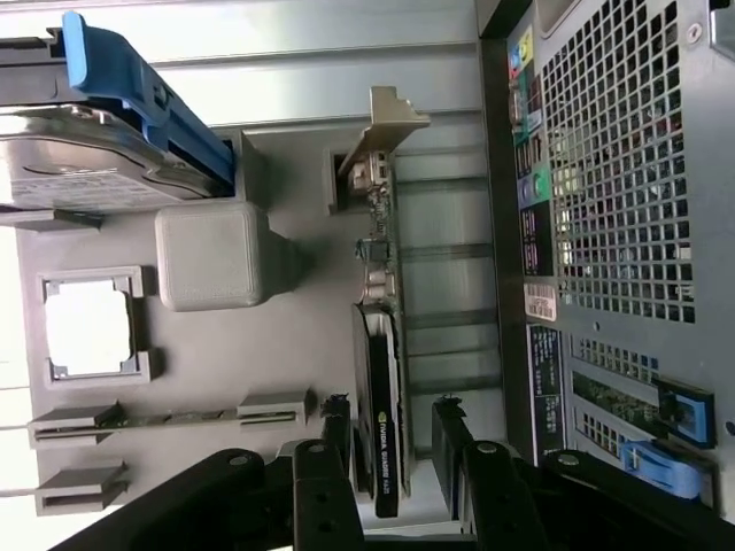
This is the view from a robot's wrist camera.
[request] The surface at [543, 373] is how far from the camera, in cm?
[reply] 25.2 cm
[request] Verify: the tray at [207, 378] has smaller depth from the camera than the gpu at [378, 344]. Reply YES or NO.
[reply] NO
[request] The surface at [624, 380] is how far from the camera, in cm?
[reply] 17.1 cm
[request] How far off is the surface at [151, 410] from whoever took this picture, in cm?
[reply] 25.6 cm
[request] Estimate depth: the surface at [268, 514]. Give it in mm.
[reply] 95 mm
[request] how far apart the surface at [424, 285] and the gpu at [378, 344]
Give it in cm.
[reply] 8.4 cm
